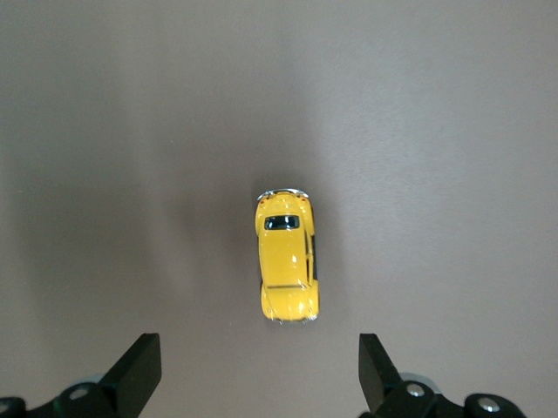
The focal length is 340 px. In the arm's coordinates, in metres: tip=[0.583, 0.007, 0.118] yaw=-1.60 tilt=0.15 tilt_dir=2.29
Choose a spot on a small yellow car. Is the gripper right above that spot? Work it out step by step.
Small yellow car: pixel (289, 291)
Where the gripper would land: (280, 273)
Gap right in the image ≈ 0.006 m
Gap up in the image ≈ -0.015 m
Image right, in the arm's axes = (cos(yaw), sin(yaw)) = (cos(-1.60), sin(-1.60)) = (-0.029, -1.000)
Image up, in the arm's axes = (-sin(yaw), cos(yaw)) = (1.000, -0.029)
Move = gap right · image right + gap up · image up = 0.006 · (-0.029, -1.000) + (-0.015) · (1.000, -0.029) = (-0.015, -0.006) m
Goal = tip + move = (0.583, 0.007) + (-0.015, -0.006) = (0.568, 0.001) m
Distance to move = √((-0.015)² + (-0.006)²) = 0.016 m
Lined up (within 0.02 m)? 0.016 < 0.02, so yes
